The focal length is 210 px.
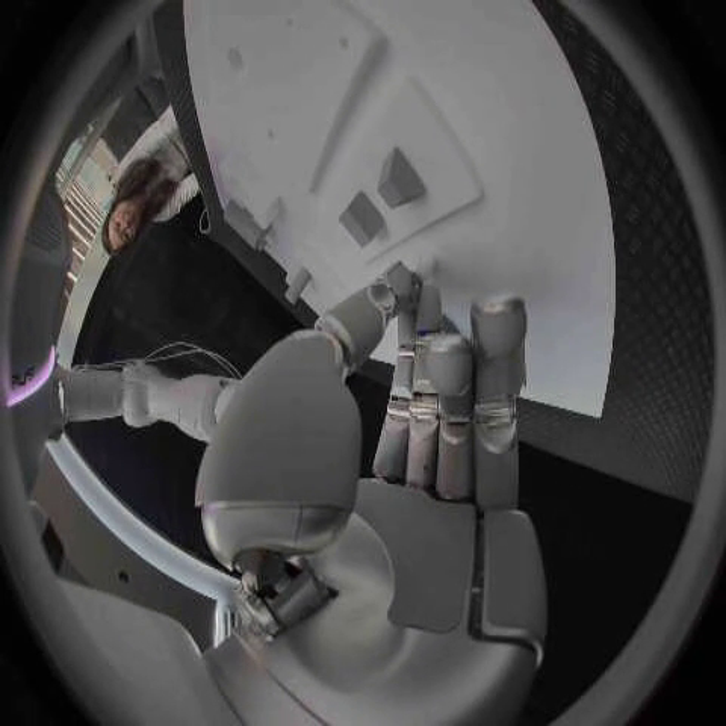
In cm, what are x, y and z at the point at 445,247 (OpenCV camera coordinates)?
(4.8, -5.6, 11.2)

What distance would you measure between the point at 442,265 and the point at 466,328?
5.4 centimetres

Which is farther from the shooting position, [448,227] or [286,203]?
[286,203]

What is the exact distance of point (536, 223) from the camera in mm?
65

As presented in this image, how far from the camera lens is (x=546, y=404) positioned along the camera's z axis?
0.490ft

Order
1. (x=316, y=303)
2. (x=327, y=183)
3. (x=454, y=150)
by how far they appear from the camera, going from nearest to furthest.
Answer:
(x=454, y=150)
(x=327, y=183)
(x=316, y=303)

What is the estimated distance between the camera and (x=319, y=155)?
0.321 feet

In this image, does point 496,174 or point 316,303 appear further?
point 316,303

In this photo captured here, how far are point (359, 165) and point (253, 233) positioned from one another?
0.19 meters

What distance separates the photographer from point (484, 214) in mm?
80

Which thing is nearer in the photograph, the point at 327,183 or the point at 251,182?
the point at 327,183

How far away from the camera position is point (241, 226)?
206 millimetres

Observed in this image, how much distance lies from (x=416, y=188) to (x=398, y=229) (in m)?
0.03

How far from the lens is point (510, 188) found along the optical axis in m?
0.06

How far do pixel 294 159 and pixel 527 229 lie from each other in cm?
14.7

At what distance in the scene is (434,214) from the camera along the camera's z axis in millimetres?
91

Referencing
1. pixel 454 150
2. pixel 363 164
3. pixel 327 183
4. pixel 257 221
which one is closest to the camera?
pixel 454 150

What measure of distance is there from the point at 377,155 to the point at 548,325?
0.13 m

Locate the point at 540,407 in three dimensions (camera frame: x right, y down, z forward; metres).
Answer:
(0.177, 0.037, 0.161)

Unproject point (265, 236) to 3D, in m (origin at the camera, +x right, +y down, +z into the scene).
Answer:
(-0.134, -0.134, 0.234)

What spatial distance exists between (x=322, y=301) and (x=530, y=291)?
0.26 m

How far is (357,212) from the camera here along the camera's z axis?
10.5 cm

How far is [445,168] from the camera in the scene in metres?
0.07
